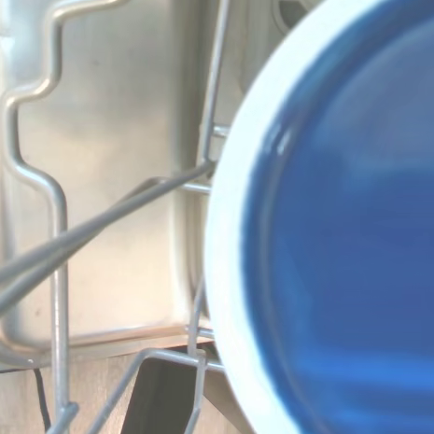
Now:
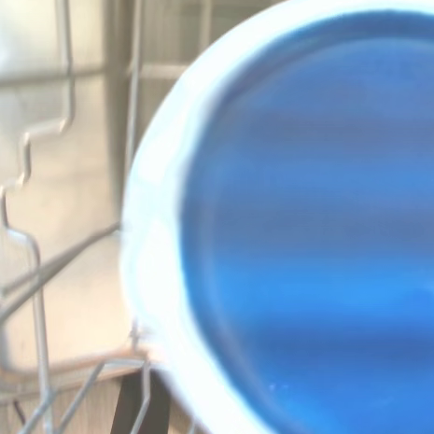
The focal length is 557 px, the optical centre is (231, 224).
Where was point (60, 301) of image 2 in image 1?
[90, 262]
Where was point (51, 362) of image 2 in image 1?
[74, 336]
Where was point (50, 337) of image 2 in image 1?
[75, 304]
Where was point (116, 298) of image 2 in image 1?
[162, 265]
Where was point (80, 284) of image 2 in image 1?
[118, 243]
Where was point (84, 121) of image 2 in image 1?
[142, 20]
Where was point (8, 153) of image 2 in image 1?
[35, 56]
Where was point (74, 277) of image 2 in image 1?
[110, 233]
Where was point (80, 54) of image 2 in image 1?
out of view
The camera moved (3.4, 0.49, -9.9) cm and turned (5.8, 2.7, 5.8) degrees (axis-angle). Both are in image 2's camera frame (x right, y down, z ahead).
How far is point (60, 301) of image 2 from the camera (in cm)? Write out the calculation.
Match in image 1: (90, 262)
Lens distortion: small
With the camera's turn undone = (90, 262) rotated by (-5.8, -2.7, -5.8) degrees = (67, 336)
Disparity in y = 336 − 301 = 35 px
Pixels from centre = 336 − 224 = 112 px
Depth = (focal length × move down − pixels from centre × move ahead) ÷ disparity = (557 × 0.49 − 112 × (-9.9)) ÷ 35 = (272.93 − (-1108.8)) ÷ 35 = 1381.73 ÷ 35 = 39.5 cm
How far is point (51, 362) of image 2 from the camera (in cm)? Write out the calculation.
Match in image 1: (74, 336)
Lens distortion: small
With the camera's turn undone = (74, 336) rotated by (-5.8, -2.7, -5.8) degrees = (56, 416)
Disparity in y = 416 − 362 = 54 px
Pixels from centre = 416 − 224 = 192 px
Depth = (focal length × move down − pixels from centre × move ahead) ÷ disparity = (557 × 0.49 − 192 × (-9.9)) ÷ 54 = (272.93 − (-1900.8)) ÷ 54 = 2173.73 ÷ 54 = 40.3 cm
